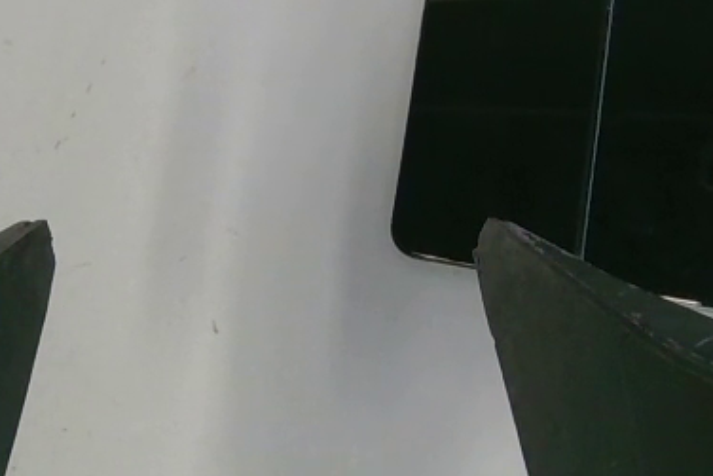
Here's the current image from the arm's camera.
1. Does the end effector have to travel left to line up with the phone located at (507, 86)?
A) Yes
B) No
B
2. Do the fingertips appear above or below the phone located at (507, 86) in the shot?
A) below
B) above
A
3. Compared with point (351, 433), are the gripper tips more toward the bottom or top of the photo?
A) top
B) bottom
A
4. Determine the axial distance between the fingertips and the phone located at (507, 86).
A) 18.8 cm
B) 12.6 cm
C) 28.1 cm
B
